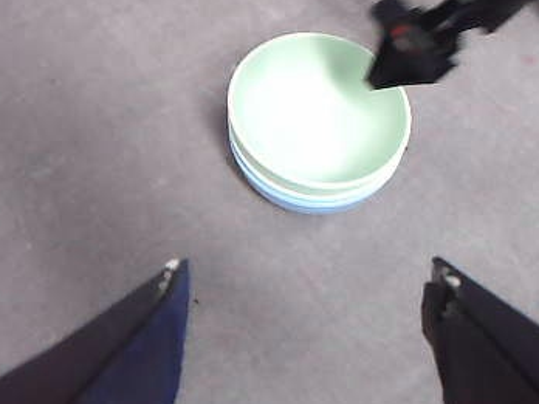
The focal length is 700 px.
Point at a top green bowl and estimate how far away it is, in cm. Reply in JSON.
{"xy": [305, 113], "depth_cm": 57.8}
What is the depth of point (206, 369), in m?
0.492
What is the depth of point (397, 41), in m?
0.463
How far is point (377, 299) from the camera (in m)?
0.529
